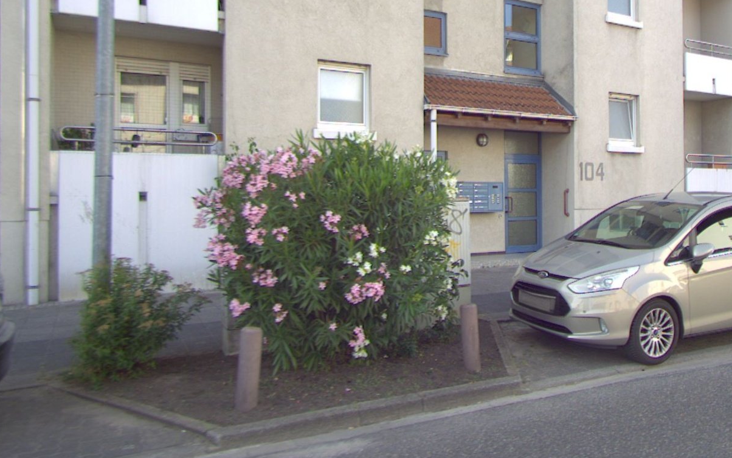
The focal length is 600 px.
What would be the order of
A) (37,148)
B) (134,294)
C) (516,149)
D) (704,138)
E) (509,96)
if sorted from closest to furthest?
(134,294) < (37,148) < (509,96) < (516,149) < (704,138)

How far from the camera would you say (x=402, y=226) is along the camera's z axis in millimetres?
5151

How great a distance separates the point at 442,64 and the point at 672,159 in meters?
6.20

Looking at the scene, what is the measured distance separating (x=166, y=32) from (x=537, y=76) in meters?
7.74

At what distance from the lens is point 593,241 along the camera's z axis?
20.6ft

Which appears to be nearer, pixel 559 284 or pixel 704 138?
pixel 559 284

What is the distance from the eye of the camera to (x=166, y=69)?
10.4 m

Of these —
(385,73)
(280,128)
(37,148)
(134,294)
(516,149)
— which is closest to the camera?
(134,294)

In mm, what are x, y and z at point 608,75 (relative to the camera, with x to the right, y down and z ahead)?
(5385, -3265, 12612)

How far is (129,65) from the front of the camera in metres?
10.2

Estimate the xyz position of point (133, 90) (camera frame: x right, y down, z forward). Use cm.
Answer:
(-386, -225, 1049)

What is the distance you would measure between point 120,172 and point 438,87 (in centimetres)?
572

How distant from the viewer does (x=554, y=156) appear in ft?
41.8

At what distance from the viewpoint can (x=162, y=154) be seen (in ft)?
30.1

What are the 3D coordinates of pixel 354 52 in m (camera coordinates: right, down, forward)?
(-0.19, -2.93, 10.25)

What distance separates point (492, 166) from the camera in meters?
12.7

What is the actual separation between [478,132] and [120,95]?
6.76 m

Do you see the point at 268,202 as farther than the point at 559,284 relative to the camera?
No

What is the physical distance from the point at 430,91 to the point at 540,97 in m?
2.84

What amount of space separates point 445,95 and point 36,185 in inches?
263

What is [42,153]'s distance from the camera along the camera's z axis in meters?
8.59

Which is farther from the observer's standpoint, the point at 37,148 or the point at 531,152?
the point at 531,152

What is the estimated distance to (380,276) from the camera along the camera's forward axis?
15.9 ft
